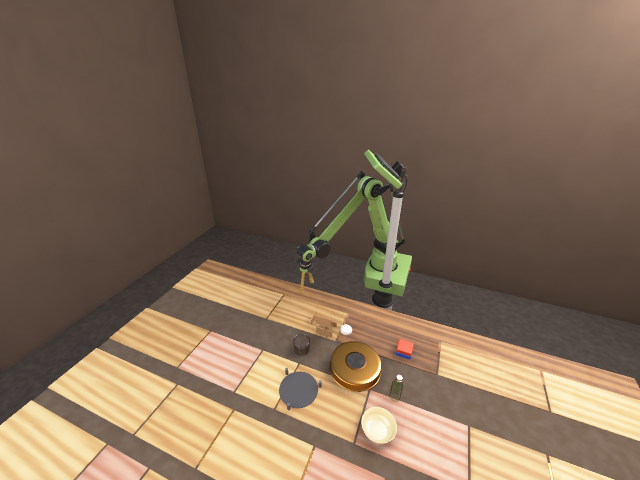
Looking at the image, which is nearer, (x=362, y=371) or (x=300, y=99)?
(x=362, y=371)

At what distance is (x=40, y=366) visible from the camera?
2.429 metres

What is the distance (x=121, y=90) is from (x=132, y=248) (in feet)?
4.944

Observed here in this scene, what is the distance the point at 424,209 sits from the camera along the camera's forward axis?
10.254ft

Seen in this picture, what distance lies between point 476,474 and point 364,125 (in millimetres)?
2664

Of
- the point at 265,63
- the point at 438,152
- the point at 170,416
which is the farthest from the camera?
the point at 265,63

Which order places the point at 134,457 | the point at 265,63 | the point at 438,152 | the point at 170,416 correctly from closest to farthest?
the point at 134,457
the point at 170,416
the point at 438,152
the point at 265,63

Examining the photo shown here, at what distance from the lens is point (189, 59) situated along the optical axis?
10.817ft

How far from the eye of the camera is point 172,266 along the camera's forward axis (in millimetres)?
3557

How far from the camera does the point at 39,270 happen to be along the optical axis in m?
2.464

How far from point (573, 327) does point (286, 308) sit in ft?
8.957

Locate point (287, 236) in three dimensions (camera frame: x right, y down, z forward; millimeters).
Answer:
(-420, -45, 3986)

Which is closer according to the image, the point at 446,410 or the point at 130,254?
the point at 446,410

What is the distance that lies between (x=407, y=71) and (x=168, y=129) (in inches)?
97.80

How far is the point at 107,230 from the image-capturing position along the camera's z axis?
2921 millimetres

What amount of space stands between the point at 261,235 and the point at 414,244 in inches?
78.08

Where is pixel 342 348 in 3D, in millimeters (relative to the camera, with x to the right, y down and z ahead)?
(120, 577, 1642)

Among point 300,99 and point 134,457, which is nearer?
point 134,457

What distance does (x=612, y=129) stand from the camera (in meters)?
2.288

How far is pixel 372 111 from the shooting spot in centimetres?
285.8

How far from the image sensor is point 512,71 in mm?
2342

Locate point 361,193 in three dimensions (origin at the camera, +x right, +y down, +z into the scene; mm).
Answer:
(244, -274, 1816)

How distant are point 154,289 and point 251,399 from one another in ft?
7.420
